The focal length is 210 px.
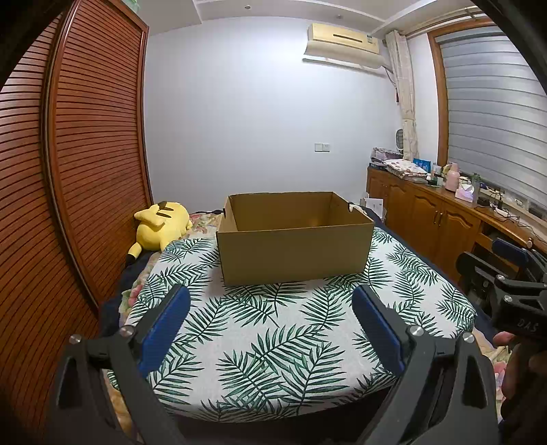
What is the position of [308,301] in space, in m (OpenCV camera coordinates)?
(0.067, 0.137, 0.370)

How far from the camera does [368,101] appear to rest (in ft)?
6.292

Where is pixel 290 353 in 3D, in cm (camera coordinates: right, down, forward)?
(2.7, 18.3, 26.5)

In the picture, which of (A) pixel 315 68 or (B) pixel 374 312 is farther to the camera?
(A) pixel 315 68

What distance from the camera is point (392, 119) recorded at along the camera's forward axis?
2014 millimetres

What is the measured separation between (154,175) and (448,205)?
2.754 meters

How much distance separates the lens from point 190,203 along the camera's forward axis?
7.202 feet

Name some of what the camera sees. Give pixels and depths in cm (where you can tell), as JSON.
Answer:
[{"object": "slatted wooden wardrobe", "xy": [85, 170]}, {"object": "leaf-print cloth", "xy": [273, 342], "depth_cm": 28.5}, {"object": "yellow plush toy", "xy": [160, 225], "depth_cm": 94.4}, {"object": "open brown cardboard box", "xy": [296, 252], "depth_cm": 38.8}]

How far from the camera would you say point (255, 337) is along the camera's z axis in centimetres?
29.6

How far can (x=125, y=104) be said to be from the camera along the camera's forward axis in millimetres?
760

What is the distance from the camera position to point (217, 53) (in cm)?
154.8

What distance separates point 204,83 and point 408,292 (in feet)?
7.490

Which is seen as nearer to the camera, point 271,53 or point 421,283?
point 421,283

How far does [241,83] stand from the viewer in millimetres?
1734

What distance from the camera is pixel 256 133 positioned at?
77.98 inches

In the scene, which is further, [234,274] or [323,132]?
[323,132]

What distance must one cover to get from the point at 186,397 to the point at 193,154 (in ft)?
7.092

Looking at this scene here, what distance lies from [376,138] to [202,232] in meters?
2.154
